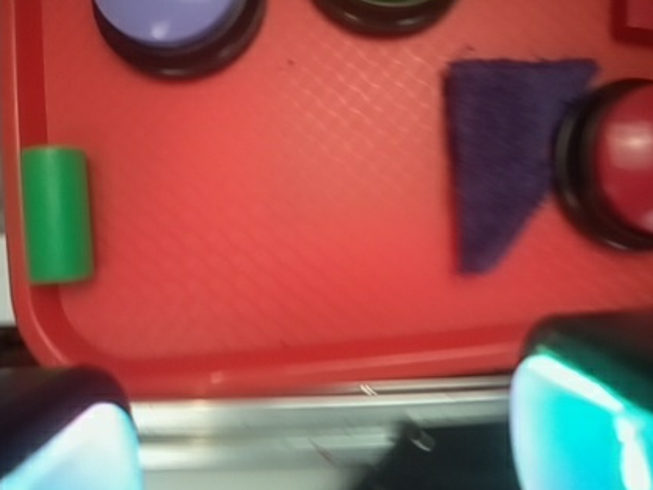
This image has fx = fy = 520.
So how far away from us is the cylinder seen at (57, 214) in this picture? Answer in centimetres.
It's about 22.9 centimeters away.

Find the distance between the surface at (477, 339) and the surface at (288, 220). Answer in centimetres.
My estimate is 10.8 centimeters.

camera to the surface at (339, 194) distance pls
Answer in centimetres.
I'd say 25.3 centimeters.

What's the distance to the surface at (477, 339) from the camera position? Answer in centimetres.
I'd say 24.9 centimeters.

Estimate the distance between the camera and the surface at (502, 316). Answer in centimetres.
25.4 centimeters from the camera.

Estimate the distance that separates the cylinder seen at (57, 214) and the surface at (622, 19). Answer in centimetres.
Straight line: 29.2 centimeters.

